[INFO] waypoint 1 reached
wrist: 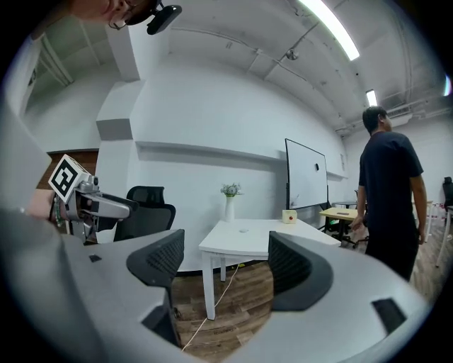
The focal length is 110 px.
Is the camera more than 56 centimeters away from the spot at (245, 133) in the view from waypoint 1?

Yep

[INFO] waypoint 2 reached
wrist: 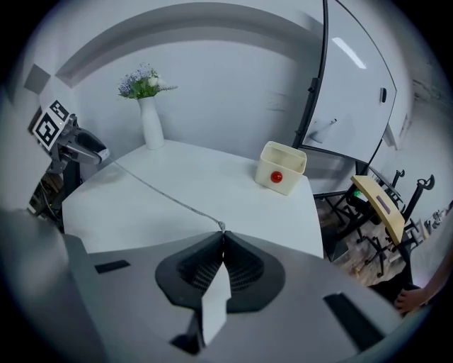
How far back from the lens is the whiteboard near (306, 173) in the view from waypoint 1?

132.7 centimeters

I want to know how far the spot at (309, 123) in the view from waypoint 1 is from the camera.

188.4 centimeters

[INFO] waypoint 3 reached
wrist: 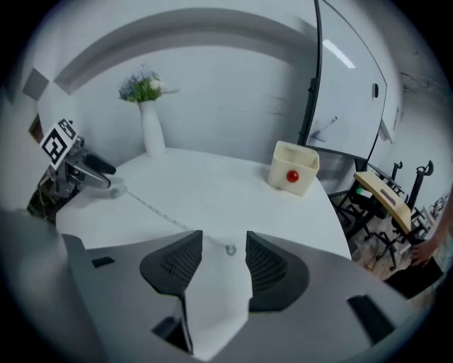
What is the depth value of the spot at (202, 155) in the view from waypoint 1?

117.0 centimeters

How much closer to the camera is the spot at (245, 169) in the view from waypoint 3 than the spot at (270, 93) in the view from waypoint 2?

17.6 centimeters

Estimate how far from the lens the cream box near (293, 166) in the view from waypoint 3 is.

23.6 centimeters

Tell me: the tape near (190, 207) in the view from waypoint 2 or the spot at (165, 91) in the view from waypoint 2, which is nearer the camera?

The tape near (190, 207) in the view from waypoint 2

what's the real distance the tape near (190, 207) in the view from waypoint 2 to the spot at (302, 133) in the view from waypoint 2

54.7 centimeters

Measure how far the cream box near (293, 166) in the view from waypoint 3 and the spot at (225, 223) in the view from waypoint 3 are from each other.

20.4 centimeters

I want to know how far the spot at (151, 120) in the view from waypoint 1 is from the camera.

87.1 centimeters

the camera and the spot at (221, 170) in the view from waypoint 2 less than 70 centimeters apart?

Yep

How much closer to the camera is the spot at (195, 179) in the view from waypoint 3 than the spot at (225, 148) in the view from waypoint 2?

46.8 centimeters

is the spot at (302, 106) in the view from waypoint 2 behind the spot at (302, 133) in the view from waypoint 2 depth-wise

Yep

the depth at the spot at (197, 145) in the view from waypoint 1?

101.4 centimeters

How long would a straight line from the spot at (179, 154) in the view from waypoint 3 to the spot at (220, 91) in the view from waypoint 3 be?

44.7 centimeters

